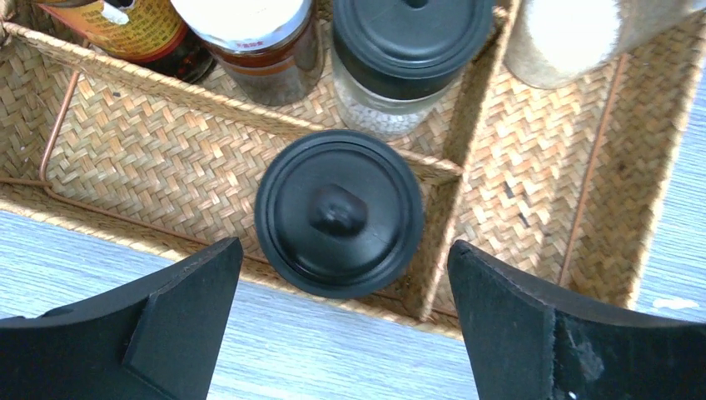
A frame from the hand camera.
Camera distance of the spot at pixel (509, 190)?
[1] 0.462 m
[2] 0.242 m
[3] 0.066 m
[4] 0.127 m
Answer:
2
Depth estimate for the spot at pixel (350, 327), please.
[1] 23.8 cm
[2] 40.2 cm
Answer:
1
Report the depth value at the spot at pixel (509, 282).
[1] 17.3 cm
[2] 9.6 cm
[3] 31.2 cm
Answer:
2
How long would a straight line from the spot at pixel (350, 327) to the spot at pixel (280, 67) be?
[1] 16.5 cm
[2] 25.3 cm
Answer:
1
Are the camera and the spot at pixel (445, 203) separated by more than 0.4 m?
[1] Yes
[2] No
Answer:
2
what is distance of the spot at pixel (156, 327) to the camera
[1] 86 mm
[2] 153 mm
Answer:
1
